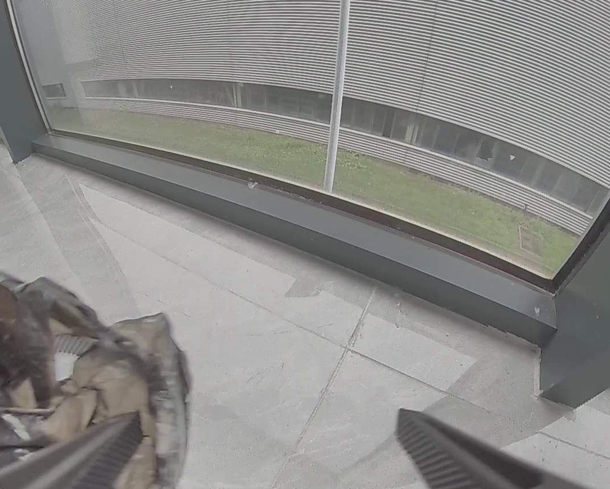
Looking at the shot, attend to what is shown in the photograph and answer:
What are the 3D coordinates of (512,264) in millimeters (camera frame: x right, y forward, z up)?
(302, 388, -24)

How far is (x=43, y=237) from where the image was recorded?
1.468 ft

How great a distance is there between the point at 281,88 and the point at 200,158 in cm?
21.8

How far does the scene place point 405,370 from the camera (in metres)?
0.325

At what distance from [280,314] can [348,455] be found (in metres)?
0.187

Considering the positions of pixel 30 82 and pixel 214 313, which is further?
pixel 30 82

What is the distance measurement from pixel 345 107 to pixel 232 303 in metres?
0.313

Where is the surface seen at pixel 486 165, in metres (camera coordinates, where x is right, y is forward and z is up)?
(0.238, 0.357, 0.104)

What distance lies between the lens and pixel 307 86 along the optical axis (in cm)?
42.7

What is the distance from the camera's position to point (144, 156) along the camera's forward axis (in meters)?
0.588

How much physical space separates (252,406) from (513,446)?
0.309 metres

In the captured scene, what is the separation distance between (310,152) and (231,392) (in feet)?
1.167

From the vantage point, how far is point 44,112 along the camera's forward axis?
67.5 centimetres

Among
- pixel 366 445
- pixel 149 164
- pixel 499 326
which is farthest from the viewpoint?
pixel 149 164

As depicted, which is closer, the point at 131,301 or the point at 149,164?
the point at 131,301

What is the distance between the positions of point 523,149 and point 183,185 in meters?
0.528

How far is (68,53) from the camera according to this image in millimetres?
517

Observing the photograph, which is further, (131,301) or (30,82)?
(30,82)

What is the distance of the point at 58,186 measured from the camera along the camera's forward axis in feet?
1.883

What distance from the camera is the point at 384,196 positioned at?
1.462 feet

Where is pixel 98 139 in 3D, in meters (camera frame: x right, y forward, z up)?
(-0.528, 0.640, 0.286)

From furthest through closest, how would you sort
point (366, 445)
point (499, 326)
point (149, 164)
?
point (149, 164) → point (499, 326) → point (366, 445)

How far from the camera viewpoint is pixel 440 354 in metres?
0.341
